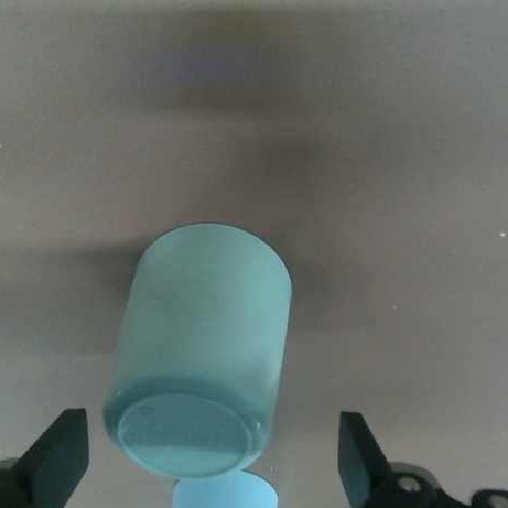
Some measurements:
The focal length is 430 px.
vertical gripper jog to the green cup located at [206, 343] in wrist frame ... 38 mm up
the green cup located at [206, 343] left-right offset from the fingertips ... 2 mm to the left
